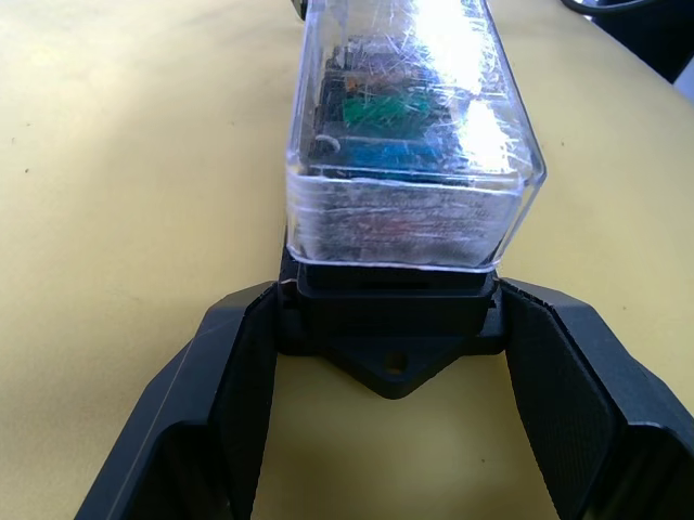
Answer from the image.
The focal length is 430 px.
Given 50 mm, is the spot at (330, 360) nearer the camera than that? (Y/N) N
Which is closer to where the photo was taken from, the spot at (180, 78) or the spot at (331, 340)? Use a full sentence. The nearer to the camera, of the spot at (180, 78) and the spot at (331, 340), is the spot at (331, 340).
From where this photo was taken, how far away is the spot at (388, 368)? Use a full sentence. Seen from the camera, the spot at (388, 368) lies at a depth of 87 mm.
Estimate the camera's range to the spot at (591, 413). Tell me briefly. The camera depth at the spot at (591, 413) is 61 mm.
